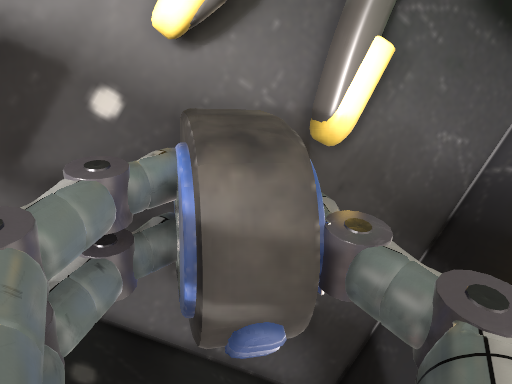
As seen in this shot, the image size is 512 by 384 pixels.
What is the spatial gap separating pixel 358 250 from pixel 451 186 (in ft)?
0.481

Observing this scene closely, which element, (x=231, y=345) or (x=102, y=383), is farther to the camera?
(x=102, y=383)

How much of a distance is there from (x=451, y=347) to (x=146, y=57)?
0.471 feet

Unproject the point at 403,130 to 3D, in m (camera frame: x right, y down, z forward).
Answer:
(0.075, -0.031, 0.199)

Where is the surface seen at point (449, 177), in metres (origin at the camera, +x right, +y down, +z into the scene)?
(0.107, -0.008, 0.215)

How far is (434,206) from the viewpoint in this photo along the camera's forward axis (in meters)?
0.218

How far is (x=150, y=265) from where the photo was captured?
117mm

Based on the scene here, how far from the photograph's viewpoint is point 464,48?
0.643 feet

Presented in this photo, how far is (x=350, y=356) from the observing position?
0.230 meters

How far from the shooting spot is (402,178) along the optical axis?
0.207 metres

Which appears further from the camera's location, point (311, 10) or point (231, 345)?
point (311, 10)

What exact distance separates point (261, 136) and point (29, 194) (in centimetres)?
10.9

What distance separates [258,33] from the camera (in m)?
0.167

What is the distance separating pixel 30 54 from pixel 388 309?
0.150 meters

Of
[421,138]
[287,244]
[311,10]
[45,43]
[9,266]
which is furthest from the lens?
[421,138]

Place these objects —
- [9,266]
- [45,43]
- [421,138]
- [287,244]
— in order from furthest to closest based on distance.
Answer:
1. [421,138]
2. [45,43]
3. [287,244]
4. [9,266]

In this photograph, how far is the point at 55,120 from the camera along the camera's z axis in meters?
0.154

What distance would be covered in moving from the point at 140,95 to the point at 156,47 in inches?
0.80

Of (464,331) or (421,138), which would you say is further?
(421,138)

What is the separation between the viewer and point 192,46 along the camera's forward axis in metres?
0.161

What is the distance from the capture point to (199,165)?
0.096 m

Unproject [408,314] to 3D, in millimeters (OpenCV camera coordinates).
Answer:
(33, 27, 85)

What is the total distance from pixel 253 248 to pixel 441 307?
4.2cm
